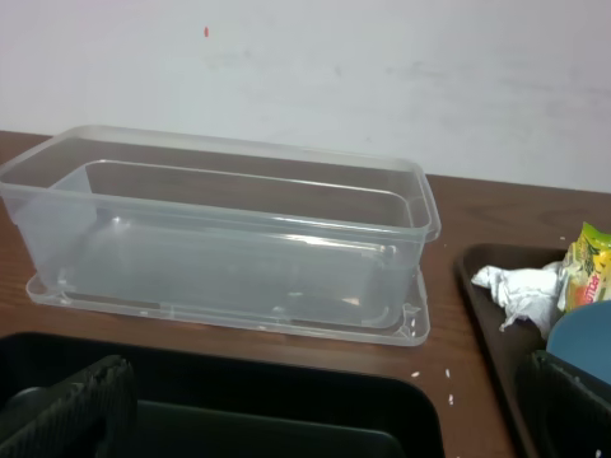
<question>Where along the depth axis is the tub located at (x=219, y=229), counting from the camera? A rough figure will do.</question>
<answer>I'd say 0.29 m.</answer>
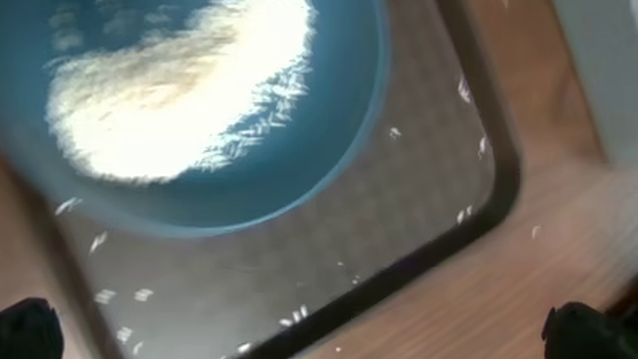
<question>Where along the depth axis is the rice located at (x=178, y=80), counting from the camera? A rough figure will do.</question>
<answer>I'd say 0.29 m.</answer>
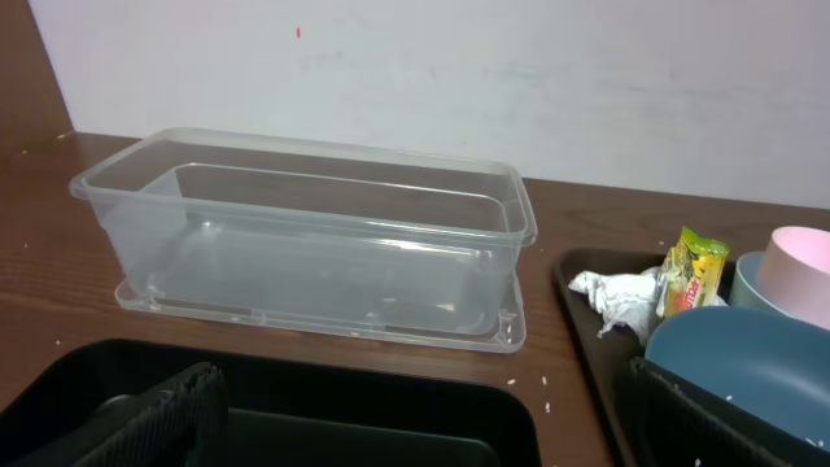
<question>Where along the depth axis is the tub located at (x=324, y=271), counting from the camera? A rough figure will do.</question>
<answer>I'd say 0.31 m.</answer>
